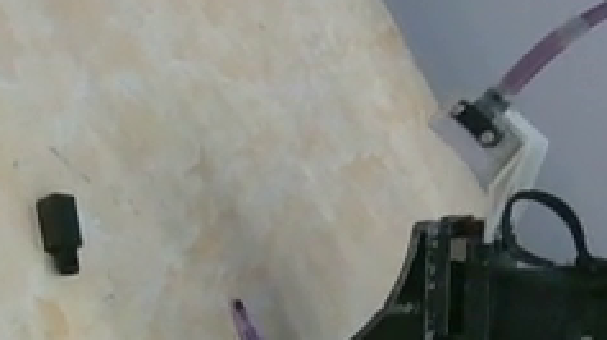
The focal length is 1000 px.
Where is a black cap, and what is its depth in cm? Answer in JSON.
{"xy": [60, 221], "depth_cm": 41.8}
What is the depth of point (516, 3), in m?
0.758
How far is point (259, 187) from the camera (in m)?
0.552
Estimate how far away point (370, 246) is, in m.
0.622
